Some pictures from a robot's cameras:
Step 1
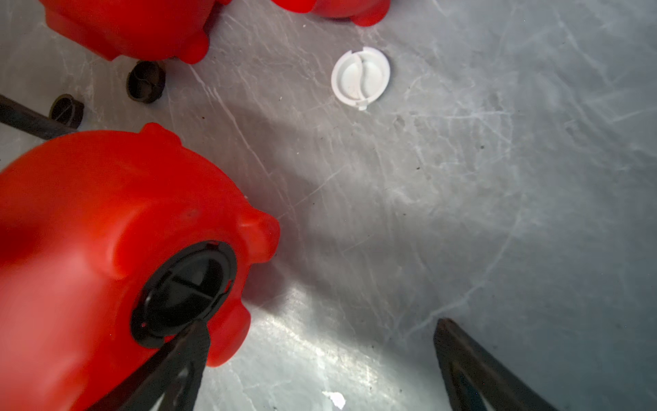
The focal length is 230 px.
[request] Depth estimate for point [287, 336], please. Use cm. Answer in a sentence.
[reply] Along the camera's viewing axis, point [287, 336] is 14.4 centimeters out.
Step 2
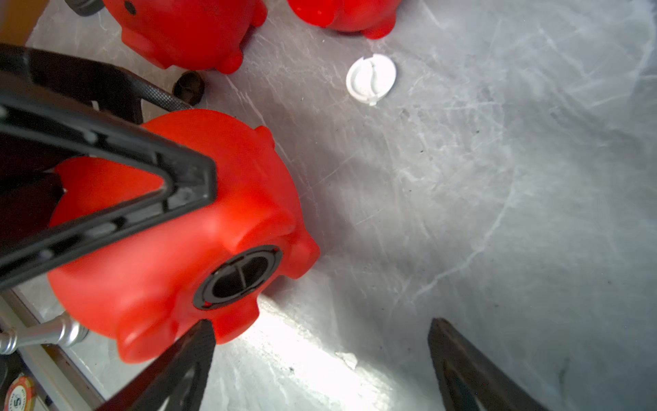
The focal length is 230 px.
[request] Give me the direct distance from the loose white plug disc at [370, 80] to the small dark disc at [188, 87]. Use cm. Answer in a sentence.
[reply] The distance separating the loose white plug disc at [370, 80] and the small dark disc at [188, 87] is roughly 18.1 centimeters.
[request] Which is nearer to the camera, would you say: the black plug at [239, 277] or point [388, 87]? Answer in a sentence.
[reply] Of the black plug at [239, 277] and point [388, 87], nearest the camera position is the black plug at [239, 277].
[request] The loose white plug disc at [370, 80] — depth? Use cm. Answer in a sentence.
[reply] The picture puts the loose white plug disc at [370, 80] at a depth of 17.2 centimeters.
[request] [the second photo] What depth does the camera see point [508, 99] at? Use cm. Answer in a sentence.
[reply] From the look of it, point [508, 99] is 14.7 centimeters from the camera.
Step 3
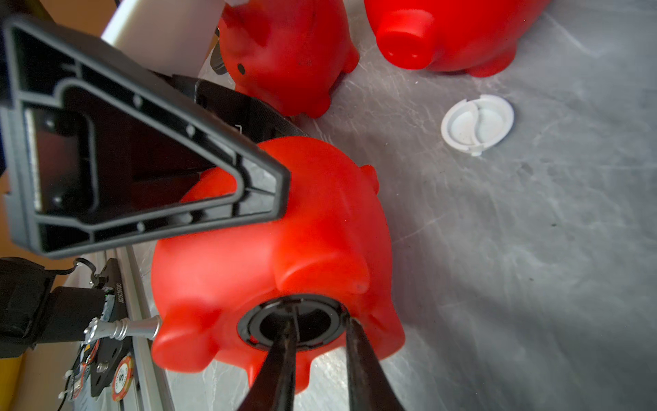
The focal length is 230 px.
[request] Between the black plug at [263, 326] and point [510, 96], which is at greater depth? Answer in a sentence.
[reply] Given the black plug at [263, 326] and point [510, 96], the farther one from the lens is point [510, 96].
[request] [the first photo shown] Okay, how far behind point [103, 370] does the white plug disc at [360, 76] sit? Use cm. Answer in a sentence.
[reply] Seen from the camera, the white plug disc at [360, 76] lies further off than point [103, 370] by about 6.8 centimeters.
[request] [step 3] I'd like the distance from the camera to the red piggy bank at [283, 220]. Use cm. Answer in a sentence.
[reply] The distance between the lens and the red piggy bank at [283, 220] is 7.6 centimeters.
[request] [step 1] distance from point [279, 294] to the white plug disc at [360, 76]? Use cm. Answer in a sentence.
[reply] The straight-line distance between point [279, 294] and the white plug disc at [360, 76] is 13.9 centimeters.
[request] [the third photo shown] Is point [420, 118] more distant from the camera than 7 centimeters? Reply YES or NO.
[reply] YES
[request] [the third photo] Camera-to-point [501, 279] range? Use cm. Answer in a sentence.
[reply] From the lens, point [501, 279] is about 11.2 centimeters away.
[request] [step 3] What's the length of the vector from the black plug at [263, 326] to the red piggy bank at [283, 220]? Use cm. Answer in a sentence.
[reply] The vector from the black plug at [263, 326] to the red piggy bank at [283, 220] has a length of 4.3 centimeters.
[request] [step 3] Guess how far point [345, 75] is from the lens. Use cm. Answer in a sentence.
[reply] Relative to the camera, point [345, 75] sits at a depth of 23.1 centimeters.
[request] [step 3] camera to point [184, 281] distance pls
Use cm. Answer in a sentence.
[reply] Point [184, 281] appears at a camera distance of 8.1 centimeters.
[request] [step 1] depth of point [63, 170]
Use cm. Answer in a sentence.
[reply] The scene depth at point [63, 170] is 7.9 centimeters.
